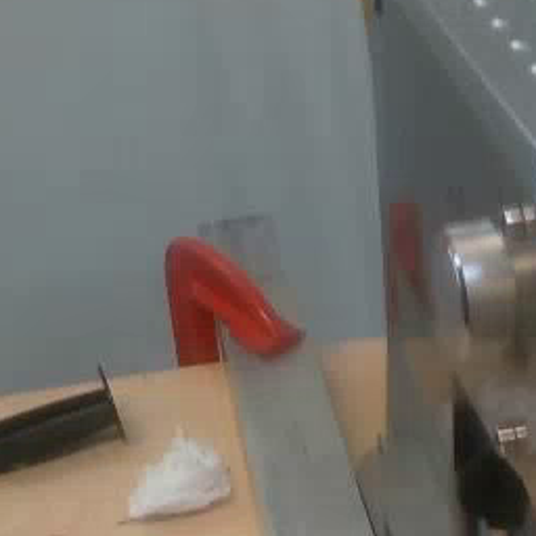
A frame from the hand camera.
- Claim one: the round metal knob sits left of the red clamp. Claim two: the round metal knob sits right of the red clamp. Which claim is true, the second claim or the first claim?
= the second claim
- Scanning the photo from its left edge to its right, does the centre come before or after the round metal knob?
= before
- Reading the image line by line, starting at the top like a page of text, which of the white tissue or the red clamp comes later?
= the white tissue
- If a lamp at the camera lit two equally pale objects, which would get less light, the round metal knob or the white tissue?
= the white tissue
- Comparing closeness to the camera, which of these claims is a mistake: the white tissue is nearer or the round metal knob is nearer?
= the white tissue is nearer
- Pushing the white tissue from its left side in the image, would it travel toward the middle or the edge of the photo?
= the middle
